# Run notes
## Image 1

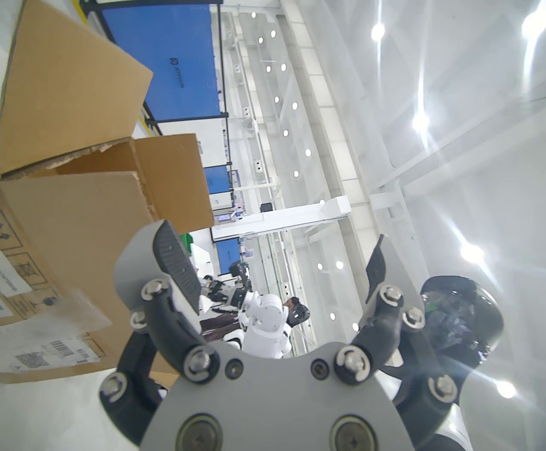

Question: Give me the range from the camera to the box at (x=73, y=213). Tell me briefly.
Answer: The range from the camera to the box at (x=73, y=213) is 0.135 meters.

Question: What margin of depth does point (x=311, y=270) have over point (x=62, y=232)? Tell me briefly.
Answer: How much farther point (x=311, y=270) is than point (x=62, y=232) from the camera: 6.898 meters.

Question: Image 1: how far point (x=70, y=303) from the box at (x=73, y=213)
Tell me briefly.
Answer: Measured point to point, point (x=70, y=303) and the box at (x=73, y=213) are 0.105 meters apart.

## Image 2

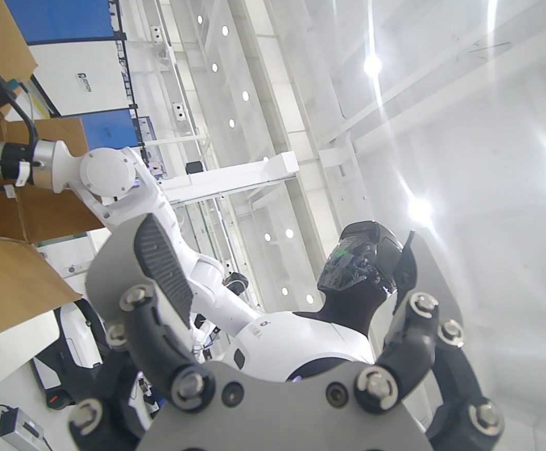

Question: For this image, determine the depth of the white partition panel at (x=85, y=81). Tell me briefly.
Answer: The white partition panel at (x=85, y=81) is at a depth of 2.947 meters.

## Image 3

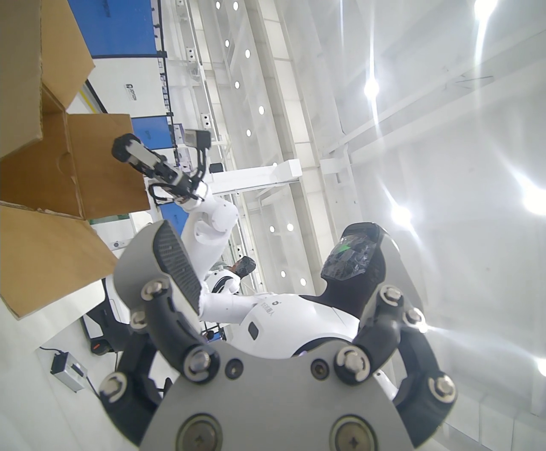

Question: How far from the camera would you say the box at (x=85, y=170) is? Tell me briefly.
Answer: Seen from the camera, the box at (x=85, y=170) lies at a depth of 0.402 meters.

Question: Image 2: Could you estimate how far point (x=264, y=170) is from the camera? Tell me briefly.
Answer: Along the camera's viewing axis, point (x=264, y=170) is 4.951 meters out.

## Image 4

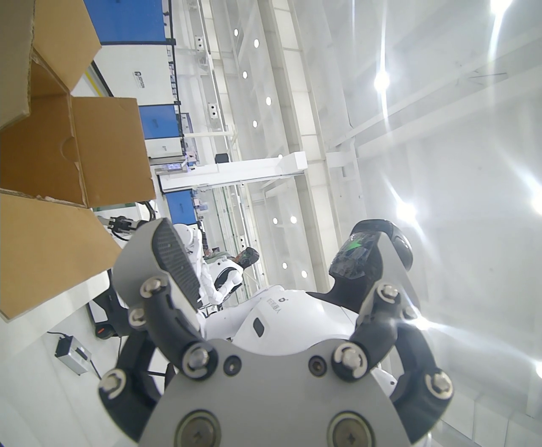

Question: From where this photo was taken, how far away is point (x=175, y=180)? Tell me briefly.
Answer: Along the camera's viewing axis, point (x=175, y=180) is 6.094 meters out.

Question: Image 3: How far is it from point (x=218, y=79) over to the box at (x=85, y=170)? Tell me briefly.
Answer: Between point (x=218, y=79) and the box at (x=85, y=170), the distance is 7.423 meters.

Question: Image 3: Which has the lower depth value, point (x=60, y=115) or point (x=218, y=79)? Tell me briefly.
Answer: In the depth comparison of point (x=60, y=115) and point (x=218, y=79), the closer one is point (x=60, y=115).

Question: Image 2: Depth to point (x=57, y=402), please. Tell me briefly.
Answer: The distance between the lens and point (x=57, y=402) is 1.515 meters.

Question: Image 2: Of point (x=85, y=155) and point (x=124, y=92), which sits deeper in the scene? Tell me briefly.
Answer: When point (x=85, y=155) and point (x=124, y=92) are compared by camera distance, the farther is point (x=124, y=92).

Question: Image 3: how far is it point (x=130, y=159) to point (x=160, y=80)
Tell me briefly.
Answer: The actual distance between point (x=130, y=159) and point (x=160, y=80) is close to 3.400 meters.

